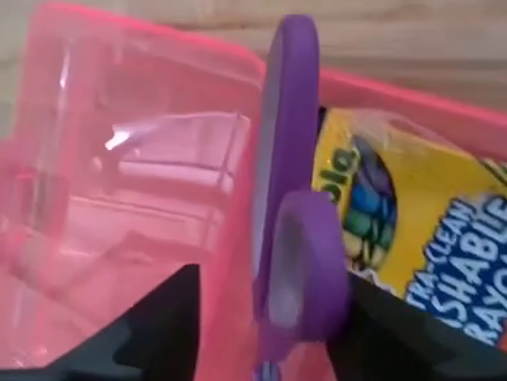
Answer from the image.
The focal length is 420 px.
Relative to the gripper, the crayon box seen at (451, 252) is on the right.
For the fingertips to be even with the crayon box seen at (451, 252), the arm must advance 3.3 centimetres.
